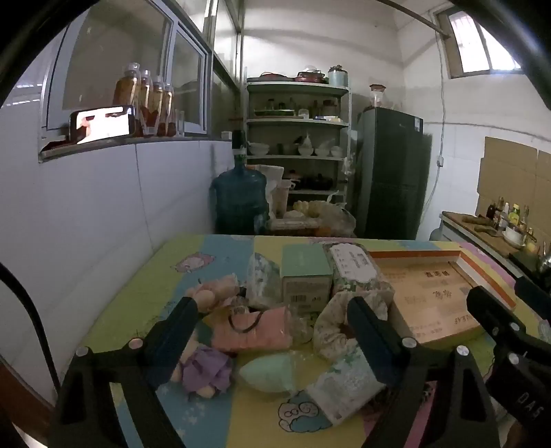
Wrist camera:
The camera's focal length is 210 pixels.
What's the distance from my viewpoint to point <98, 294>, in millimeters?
252 millimeters
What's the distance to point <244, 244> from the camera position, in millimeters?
485 millimeters
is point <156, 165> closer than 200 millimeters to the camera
No
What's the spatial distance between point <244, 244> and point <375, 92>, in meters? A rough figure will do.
2.24 meters
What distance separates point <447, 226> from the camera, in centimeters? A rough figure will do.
100 centimeters
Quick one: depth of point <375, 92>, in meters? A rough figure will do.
1.62 meters
